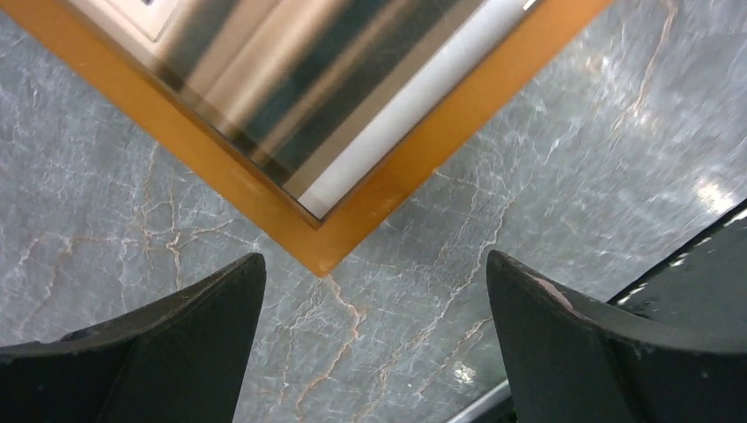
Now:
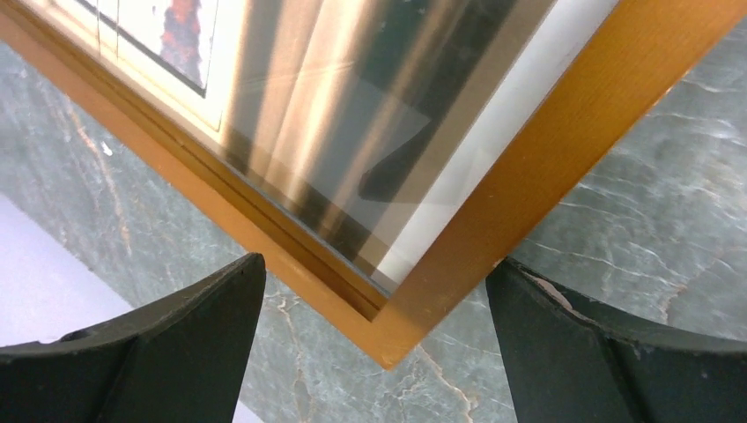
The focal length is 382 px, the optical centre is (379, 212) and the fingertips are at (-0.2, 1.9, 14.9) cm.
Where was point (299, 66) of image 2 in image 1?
[276, 4]
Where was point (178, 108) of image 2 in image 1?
[103, 5]
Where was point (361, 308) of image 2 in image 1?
[306, 219]
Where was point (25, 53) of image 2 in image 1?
out of view
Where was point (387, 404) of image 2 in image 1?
[275, 336]
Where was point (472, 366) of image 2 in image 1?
[368, 280]
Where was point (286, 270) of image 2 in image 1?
[236, 185]
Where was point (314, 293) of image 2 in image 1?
[264, 207]
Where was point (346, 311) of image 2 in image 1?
[292, 222]
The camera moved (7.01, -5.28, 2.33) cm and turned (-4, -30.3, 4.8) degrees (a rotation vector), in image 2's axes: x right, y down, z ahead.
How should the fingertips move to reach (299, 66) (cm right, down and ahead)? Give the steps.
Same point in image 1: (276, 4)
Lens distortion: small
Without the rotation = (276, 4) rotated by (4, 30.3, -4.8) degrees = (464, -29)
Parallax in x = 464 - 299 = 165 px
Pixels from centre = 464 - 379 = 85 px
Depth = (focal length * move right - pixels from centre * move ahead) / parallax = (382 * 7.01 - 85 * 2.33) / 165 = (2677.82 - 198.05) / 165 = 2479.77 / 165 = 15.0 cm
Right of the camera = (x - centre x) * depth / focal length = (299 - 379) * 15.0 / 382 = -3.1 cm
Down from the camera = (y - centre y) * depth / focal length = (66 - 212) * 15.0 / 382 = -5.7 cm
Offset = (right, down, depth) - fingertips = (-3.1, -5.7, 15.0) - (-0.2, 1.9, 14.9) = (-2.9, -7.6, 0.1) cm
Between the fingers? no
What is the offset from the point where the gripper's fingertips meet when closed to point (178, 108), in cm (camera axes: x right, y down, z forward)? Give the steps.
Same point in image 1: (103, 5)
Lens distortion: small
Without the rotation = (103, 5) rotated by (4, 30.3, -4.8) degrees = (324, 27)
Parallax in x = 324 - 178 = 146 px
Pixels from centre = 324 - 379 = -55 px
Depth = (focal length * move right - pixels from centre * move ahead) / parallax = (382 * 7.01 - (-55) * 2.33) / 146 = (2677.82 - (-128.15)) / 146 = 2805.97 / 146 = 19.2 cm
Right of the camera = (x - centre x) * depth / focal length = (178 - 379) * 19.2 / 382 = -10.1 cm
Down from the camera = (y - centre y) * depth / focal length = (108 - 212) * 19.2 / 382 = -5.2 cm
Offset = (right, down, depth) - fingertips = (-10.1, -5.2, 19.2) - (-0.2, 1.9, 14.9) = (-9.9, -7.1, 4.3) cm
Between the fingers? no
